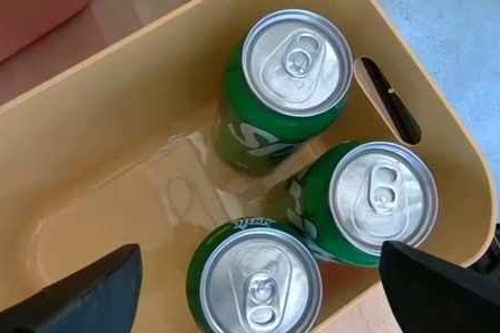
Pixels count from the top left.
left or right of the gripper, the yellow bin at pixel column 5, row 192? Left
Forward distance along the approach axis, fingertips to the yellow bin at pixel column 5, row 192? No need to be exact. 11 centimeters
